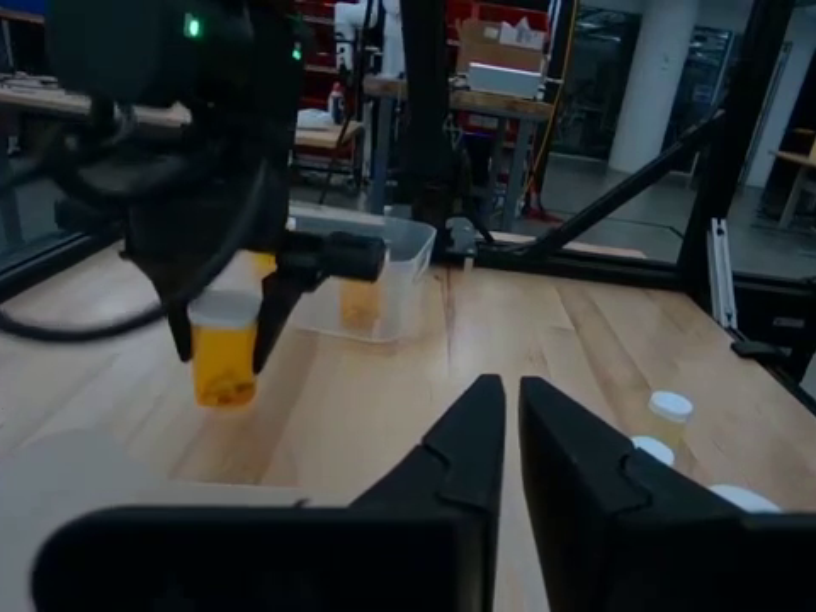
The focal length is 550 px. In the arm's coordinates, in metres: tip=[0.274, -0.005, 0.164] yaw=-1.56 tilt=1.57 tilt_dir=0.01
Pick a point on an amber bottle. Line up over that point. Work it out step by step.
Amber bottle: pixel (226, 347)
Going straight down, the gripper lands: below the picture
Offset right in the picture ≈ -0.151 m
Offset up in the picture ≈ 0.217 m
Picture right, in the arm's axes = (cos(yaw), sin(yaw)) = (cos(-1.56), sin(-1.56)) = (0.011, -1.000)
Picture up, in the arm's axes = (-sin(yaw), cos(yaw)) = (1.000, 0.011)
Move = offset right × picture right + offset up × picture up = -0.151 × (0.011, -1.000) + 0.217 × (1.000, 0.011) = (0.215, 0.153) m
Goal = tip + move = (0.274, -0.005) + (0.215, 0.153) = (0.489, 0.148) m
Length of the move = √(0.215² + 0.153²) = 0.264 m
Lined up already (within 0.02 m)? 0.264 ≥ 0.02, so no
